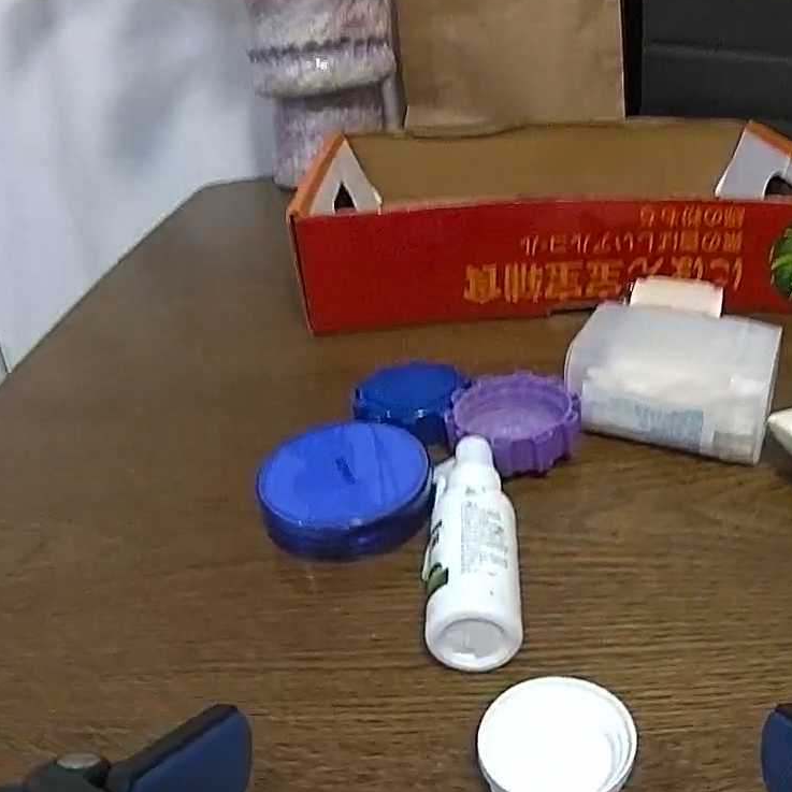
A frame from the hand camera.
the translucent rectangular plastic container at (688, 380) est. width: 8 centimetres
depth to the red cardboard box: 39 centimetres
grip width for the slim white bottle at (473, 623): 3 centimetres
the small dark blue lid at (407, 396) camera range: 33 centimetres
